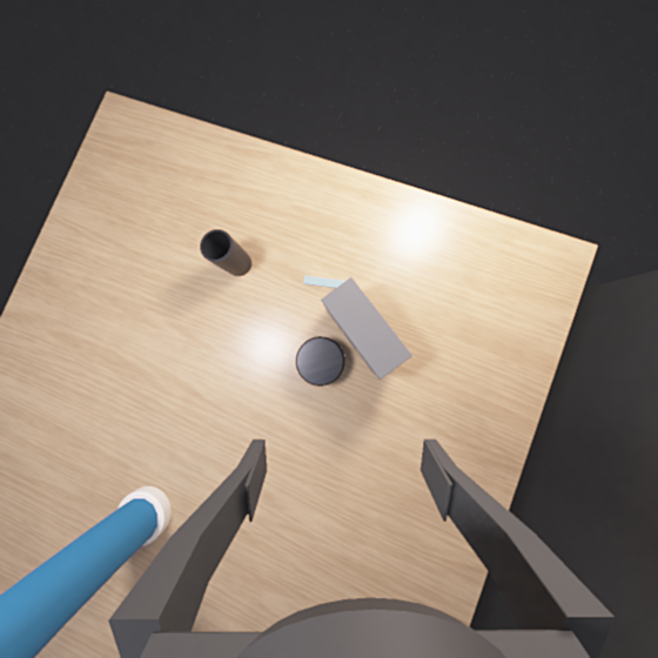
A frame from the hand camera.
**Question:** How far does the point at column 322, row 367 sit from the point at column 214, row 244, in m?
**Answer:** 0.280 meters.

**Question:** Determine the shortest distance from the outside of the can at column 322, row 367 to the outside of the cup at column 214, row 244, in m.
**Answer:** 0.176 meters.

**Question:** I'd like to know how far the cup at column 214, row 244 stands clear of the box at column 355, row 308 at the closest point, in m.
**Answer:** 0.166 meters.

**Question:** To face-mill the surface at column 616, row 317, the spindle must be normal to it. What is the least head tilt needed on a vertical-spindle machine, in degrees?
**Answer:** 90 degrees.

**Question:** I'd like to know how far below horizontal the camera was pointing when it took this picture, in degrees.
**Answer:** 84 degrees.

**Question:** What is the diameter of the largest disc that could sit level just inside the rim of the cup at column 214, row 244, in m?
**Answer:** 0.047 meters.

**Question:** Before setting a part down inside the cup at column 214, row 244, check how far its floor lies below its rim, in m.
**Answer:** 0.075 meters.

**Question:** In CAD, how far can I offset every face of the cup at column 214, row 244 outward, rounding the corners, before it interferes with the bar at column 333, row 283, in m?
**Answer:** 0.107 meters.

